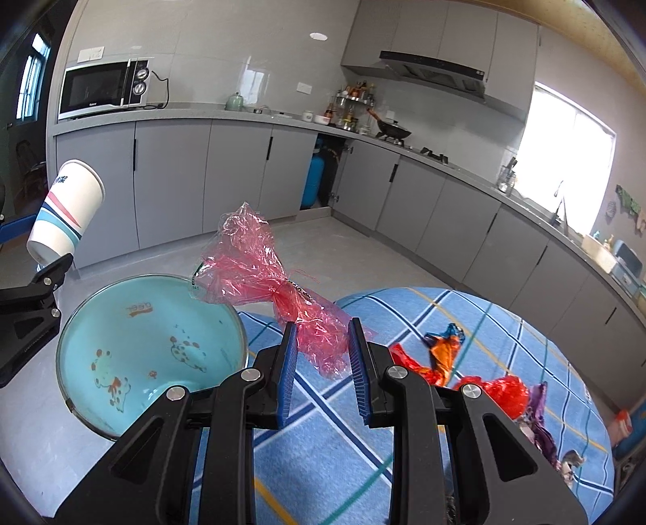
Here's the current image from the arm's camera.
Is the wrapper near (279,291) farther from the camera than the surface at (202,332), or is it the other way around? Format: JSON

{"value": "surface at (202,332)"}

How far are the wrapper near (279,291) and the basin near (149,342) from each other in m? Format: JSON

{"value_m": 0.3}

If you measured from the camera, would the surface at (515,343) or the surface at (387,106) be closer? Format: JSON

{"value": "surface at (515,343)"}

Say which is more distant from the camera: the basin near (149,342) or the surface at (454,225). Format: JSON

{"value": "surface at (454,225)"}

